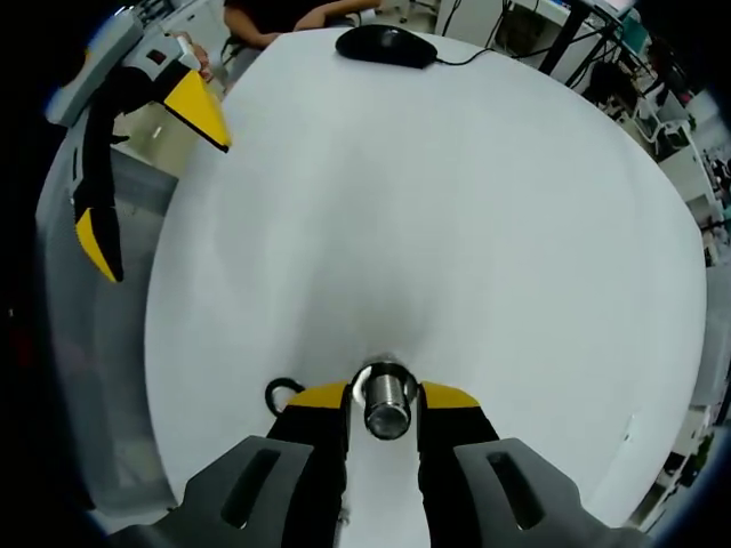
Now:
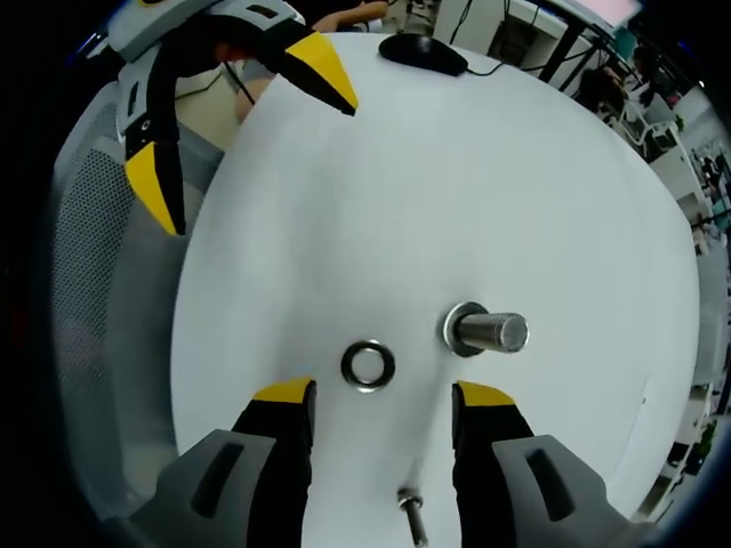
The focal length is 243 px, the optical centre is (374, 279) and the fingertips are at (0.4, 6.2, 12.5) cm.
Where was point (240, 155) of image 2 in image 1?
[190, 182]
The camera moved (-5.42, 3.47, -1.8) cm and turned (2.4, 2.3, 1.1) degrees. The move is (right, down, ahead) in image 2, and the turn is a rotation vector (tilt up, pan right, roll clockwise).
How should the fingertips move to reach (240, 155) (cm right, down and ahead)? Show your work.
In image 1: (190, 182)
Lens distortion: too large to triangulate
Estimated depth ~ 18.1 cm
Right of the camera ~ -12.5 cm
Down from the camera ~ -11.6 cm
From the fingertips = (right, down, depth) - fingertips = (-12.5, -11.6, 18.1) - (0.4, 6.2, 12.5) = (-12.9, -17.8, 5.6) cm
Between the fingers? no
